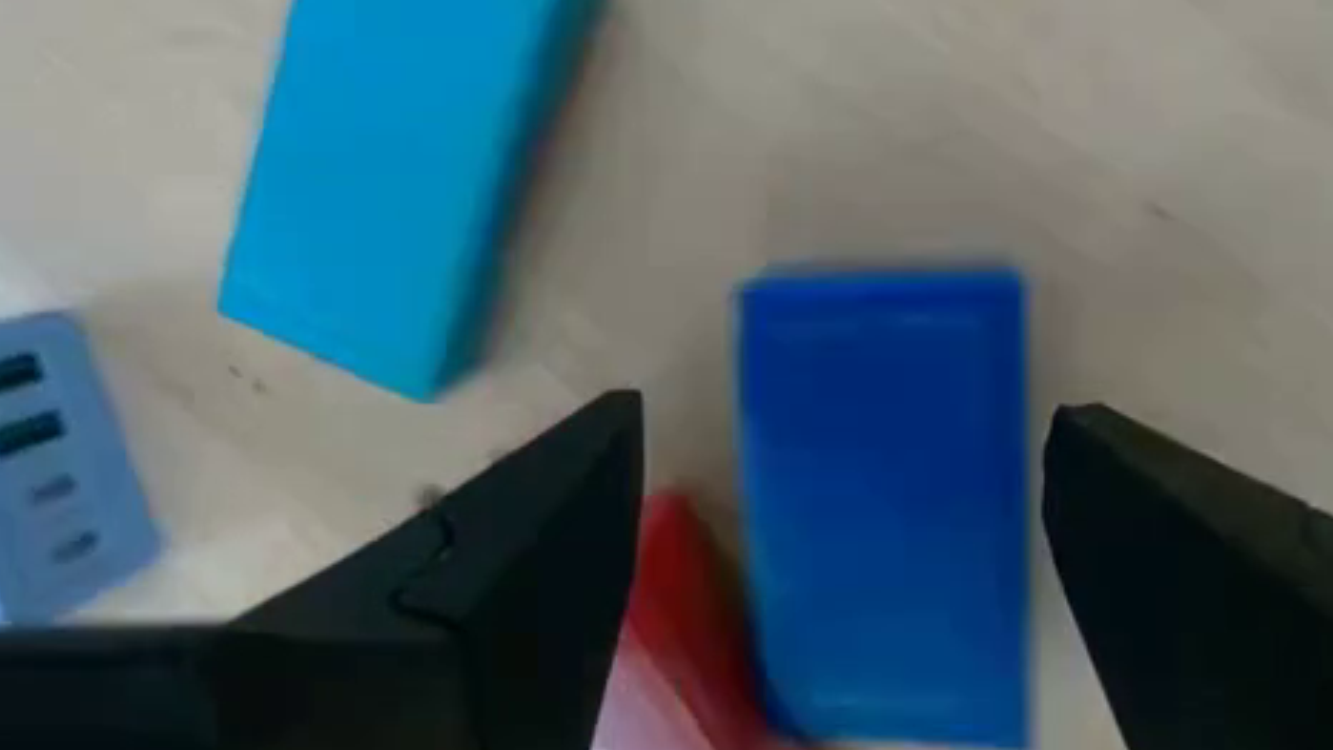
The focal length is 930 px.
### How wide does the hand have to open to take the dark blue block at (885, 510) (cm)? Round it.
It's about 3cm across.

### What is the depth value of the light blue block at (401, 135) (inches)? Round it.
That's 4in.

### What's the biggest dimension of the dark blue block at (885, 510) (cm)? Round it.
Somewhere around 6cm.

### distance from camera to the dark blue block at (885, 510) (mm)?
105mm or so.

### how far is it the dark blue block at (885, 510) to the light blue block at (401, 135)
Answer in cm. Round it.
About 7cm apart.

